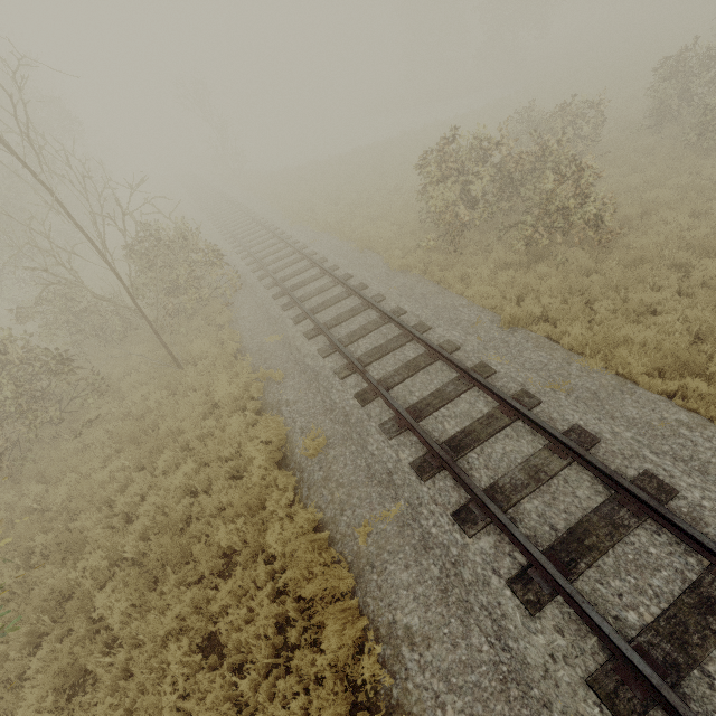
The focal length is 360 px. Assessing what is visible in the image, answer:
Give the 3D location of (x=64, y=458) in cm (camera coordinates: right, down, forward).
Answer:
(-757, 258, 923)

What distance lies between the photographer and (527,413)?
580 cm

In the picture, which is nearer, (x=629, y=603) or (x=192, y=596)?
(x=629, y=603)

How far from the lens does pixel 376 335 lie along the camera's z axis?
891 cm

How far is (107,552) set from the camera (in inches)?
264

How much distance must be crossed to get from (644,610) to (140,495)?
892 cm

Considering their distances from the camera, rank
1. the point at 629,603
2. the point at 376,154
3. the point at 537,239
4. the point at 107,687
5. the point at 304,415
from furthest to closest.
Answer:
1. the point at 376,154
2. the point at 537,239
3. the point at 304,415
4. the point at 107,687
5. the point at 629,603

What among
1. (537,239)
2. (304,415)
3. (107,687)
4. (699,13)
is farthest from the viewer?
(699,13)

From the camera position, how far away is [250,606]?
5.32 metres

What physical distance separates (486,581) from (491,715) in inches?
47.3

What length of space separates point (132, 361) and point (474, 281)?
11.1 m

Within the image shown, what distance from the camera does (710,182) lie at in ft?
36.3

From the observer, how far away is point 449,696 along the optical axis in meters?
3.87

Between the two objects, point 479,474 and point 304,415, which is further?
point 304,415

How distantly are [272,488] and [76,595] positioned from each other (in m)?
3.86

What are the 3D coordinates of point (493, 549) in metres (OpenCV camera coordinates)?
(1.77, 2.50, 4.66)

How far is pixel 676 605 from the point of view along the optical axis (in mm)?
3768

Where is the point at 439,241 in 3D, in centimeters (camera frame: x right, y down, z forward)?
(277, -400, 1223)

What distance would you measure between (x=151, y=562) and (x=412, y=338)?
6.54m

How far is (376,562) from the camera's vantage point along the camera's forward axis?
508 centimetres

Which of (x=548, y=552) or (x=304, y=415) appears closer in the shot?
(x=548, y=552)
